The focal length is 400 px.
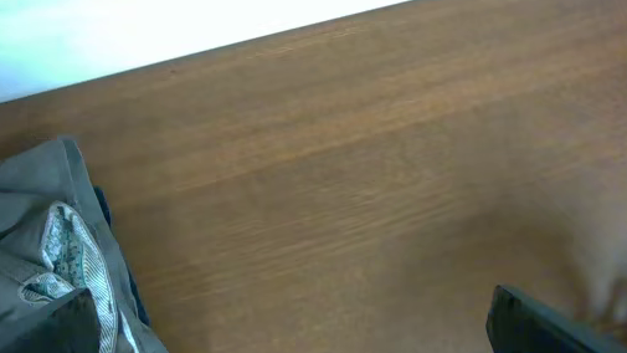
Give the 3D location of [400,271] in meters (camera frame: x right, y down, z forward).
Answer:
(0.081, 0.089, 0.383)

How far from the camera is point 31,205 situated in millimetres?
312

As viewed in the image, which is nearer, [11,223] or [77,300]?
[77,300]

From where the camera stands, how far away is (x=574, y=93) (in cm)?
45.0

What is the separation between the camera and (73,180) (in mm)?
330

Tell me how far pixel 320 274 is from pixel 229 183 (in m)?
0.12

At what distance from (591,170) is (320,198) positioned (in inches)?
11.10

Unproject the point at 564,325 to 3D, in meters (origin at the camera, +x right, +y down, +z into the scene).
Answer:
(0.045, 0.027, 0.074)

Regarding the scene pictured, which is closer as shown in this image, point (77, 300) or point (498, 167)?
point (77, 300)

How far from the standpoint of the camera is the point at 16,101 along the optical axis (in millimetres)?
409

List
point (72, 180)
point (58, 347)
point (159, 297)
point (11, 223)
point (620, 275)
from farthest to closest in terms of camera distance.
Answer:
point (620, 275) > point (159, 297) > point (72, 180) > point (11, 223) > point (58, 347)

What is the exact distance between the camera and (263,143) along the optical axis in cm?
41.2

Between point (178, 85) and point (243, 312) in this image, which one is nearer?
point (243, 312)

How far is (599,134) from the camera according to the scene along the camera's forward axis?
437 mm

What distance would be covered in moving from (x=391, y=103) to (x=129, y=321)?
0.32 meters

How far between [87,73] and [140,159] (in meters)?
0.11

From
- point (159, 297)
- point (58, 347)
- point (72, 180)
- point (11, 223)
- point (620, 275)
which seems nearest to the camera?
point (58, 347)

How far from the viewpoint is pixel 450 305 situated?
0.38 metres

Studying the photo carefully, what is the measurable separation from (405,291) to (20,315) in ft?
1.05

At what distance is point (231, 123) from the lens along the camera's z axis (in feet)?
1.36

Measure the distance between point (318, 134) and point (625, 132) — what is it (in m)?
0.33

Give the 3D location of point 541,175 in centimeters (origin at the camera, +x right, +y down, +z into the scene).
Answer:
(23.3, -0.1, 41.9)

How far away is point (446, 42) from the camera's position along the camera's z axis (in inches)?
18.10
